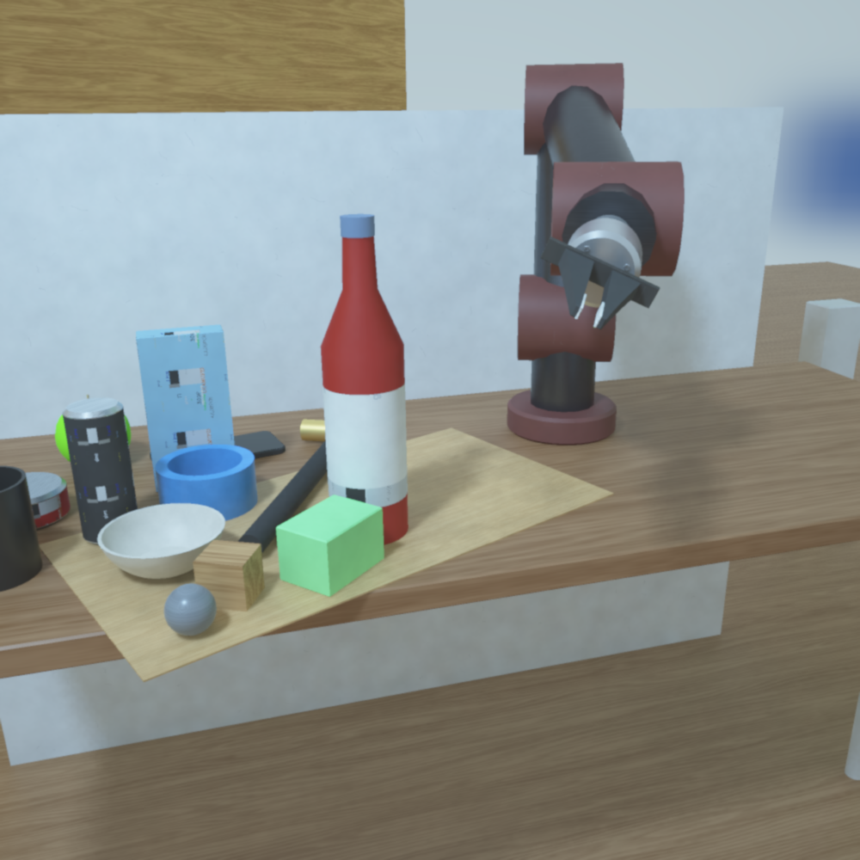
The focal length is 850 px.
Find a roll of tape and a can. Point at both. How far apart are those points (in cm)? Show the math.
Roll of tape: pixel (213, 488), depth ~ 84.6 cm
Can: pixel (99, 463), depth ~ 78.3 cm
Offset in the image plane ~ 9.3 cm
Depth offset = 84.6 - 78.3 = 6.3 cm
Total distance = sqrt(offset in the image plane**2 + depth offset**2) = sqrt(9.3**2 + 6.3**2) = 11.2 cm
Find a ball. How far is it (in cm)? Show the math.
Pixel: (190, 609)
Edges: (164, 609), (216, 609)
Size in the image = 216 - 164 = 52 px
Physical size ~ 3.8 cm
Depth = focal length * physical size / size in the image = 850 * 3.8 / 52 = 62.1 cm
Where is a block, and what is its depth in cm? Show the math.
Pixel: (231, 574)
Edges: (194, 575), (263, 575)
Size in the image = 263 - 194 = 69 px
Physical size ~ 5.7 cm
Depth = focal length * physical size / size in the image = 850 * 5.7 / 69 = 70.2 cm
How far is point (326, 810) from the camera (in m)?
1.317
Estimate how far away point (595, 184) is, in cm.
77.3
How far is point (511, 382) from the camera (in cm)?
143.8
